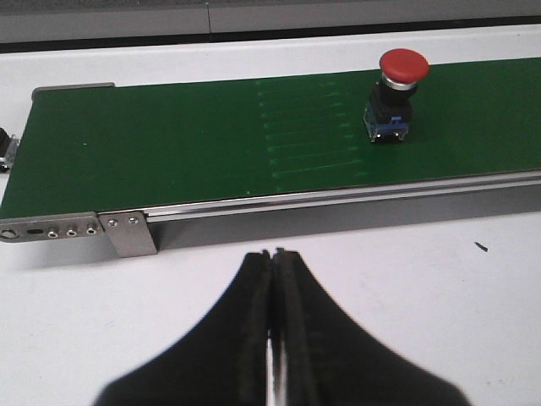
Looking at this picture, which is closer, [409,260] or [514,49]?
[409,260]

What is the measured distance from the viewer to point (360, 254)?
38.3 cm

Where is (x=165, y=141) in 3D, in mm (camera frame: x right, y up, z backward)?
(-94, 38, -368)

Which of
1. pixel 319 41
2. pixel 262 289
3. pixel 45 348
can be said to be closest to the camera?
pixel 262 289

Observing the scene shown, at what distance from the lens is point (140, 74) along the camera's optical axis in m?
0.53

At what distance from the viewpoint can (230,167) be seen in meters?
0.35

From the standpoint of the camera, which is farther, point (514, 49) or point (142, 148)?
point (514, 49)

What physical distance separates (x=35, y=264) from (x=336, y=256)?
26.9 centimetres

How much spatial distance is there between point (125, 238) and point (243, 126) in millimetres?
141

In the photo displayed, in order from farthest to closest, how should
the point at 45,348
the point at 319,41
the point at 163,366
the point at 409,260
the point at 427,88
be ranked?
the point at 319,41
the point at 427,88
the point at 409,260
the point at 45,348
the point at 163,366

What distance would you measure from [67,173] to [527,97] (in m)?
0.43

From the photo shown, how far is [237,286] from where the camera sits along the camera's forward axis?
9.8 cm

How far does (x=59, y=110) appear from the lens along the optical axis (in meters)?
0.39

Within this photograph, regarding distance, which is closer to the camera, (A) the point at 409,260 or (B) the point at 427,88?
(A) the point at 409,260

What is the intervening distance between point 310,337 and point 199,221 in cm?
33.3

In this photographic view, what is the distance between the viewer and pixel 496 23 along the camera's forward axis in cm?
62.0

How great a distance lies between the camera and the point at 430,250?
0.39m

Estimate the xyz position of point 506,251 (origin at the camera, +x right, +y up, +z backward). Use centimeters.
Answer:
(21.8, -6.2, -38.7)

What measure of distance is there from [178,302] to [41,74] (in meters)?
0.36

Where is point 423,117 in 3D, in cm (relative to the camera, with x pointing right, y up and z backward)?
(14.2, 6.3, -39.1)

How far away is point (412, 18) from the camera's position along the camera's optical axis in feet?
1.96

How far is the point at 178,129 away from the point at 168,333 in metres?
0.17

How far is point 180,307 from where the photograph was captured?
1.143ft
